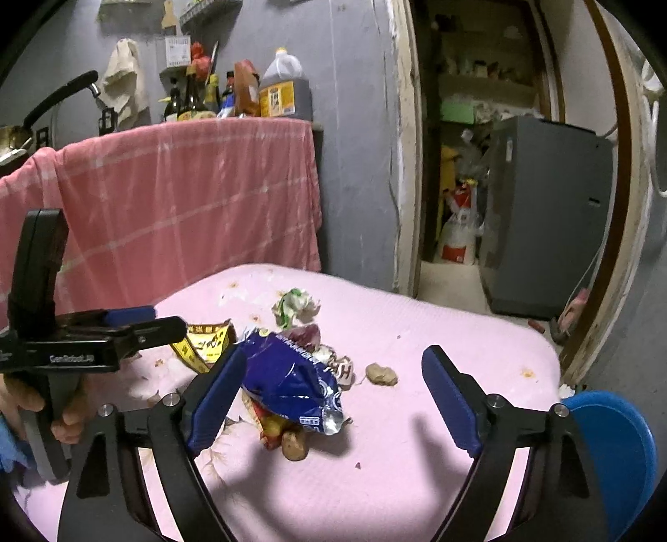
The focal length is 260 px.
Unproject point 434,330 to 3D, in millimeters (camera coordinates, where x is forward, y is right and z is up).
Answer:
(234, 102, -52)

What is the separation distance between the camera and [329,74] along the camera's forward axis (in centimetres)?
52.2

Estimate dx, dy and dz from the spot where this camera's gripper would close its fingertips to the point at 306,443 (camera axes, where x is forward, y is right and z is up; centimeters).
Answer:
(0.8, -1.7, -6.9)

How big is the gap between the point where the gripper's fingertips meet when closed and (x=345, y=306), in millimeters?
156

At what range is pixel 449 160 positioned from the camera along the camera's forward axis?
4.147 ft

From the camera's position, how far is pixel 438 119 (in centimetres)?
114.3

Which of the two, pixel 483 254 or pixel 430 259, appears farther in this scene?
pixel 430 259

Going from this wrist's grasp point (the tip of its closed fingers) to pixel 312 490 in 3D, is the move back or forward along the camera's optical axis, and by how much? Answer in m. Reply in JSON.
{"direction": "back", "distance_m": 0.022}

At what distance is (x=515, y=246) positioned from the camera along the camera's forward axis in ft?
2.662

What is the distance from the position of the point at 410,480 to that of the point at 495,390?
0.099m

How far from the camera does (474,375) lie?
17.4cm

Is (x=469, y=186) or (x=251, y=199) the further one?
(x=469, y=186)

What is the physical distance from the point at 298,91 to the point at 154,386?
26.66 inches

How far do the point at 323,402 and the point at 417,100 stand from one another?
2.212 ft

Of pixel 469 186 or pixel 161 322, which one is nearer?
pixel 161 322

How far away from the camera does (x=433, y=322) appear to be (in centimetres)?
24.7

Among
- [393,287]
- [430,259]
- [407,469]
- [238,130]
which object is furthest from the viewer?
[430,259]

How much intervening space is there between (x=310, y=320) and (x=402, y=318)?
0.095 m

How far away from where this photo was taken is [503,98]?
112.1cm

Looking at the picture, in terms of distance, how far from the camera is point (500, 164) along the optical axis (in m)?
0.877

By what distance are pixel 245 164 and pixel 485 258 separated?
49.35 inches

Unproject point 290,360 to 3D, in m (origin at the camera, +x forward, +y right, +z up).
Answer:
(0.138, -0.023, -0.046)

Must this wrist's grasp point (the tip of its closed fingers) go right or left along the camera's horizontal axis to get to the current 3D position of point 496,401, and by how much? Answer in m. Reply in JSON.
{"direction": "right", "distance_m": 0.053}

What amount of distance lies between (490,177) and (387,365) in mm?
1340

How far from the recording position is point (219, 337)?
202 millimetres

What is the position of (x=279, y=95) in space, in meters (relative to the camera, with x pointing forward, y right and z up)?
(0.528, -0.131, 0.468)

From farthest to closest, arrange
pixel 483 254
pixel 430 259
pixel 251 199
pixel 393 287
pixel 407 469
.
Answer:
pixel 430 259
pixel 483 254
pixel 393 287
pixel 251 199
pixel 407 469
